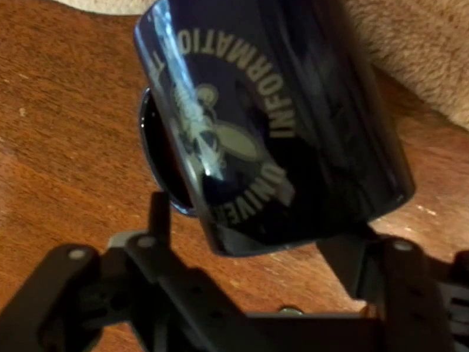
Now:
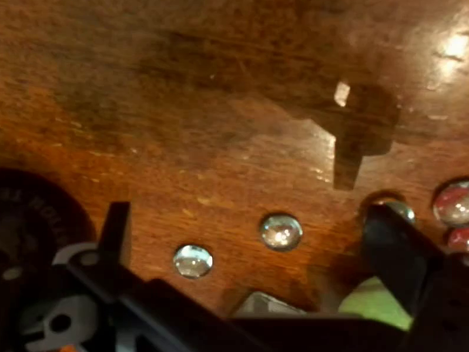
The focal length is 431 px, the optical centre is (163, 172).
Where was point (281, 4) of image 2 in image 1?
hidden
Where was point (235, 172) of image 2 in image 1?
[262, 265]
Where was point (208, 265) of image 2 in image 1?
hidden
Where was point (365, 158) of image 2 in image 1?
hidden
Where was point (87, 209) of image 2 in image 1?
hidden
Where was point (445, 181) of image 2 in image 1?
hidden
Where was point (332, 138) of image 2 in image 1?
hidden
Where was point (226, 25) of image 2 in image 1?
hidden
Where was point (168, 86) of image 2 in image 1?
hidden
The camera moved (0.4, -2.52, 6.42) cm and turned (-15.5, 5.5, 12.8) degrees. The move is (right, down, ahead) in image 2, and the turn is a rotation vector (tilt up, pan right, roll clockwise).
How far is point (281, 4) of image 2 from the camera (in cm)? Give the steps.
In image 1: hidden, so can't triangulate
Depth ~ 14.6 cm
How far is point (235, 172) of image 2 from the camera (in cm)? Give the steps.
In image 1: (262, 265)
Lens distortion: small
Corrected for the turn = (262, 265) rotated by (15.5, -5.5, -12.8) degrees = (223, 128)
Parallax in y = 128 - 172 = -44 px
Pixels from centre = 128 - 172 = -44 px
Depth = (focal length * move down - pixels from centre * move ahead) / parallax = (431 * (-2.52) - (-44) * 6.42) / (-44) = (-1086.12 - (-282.48)) / (-44) = -803.64 / (-44) = 18.3 cm
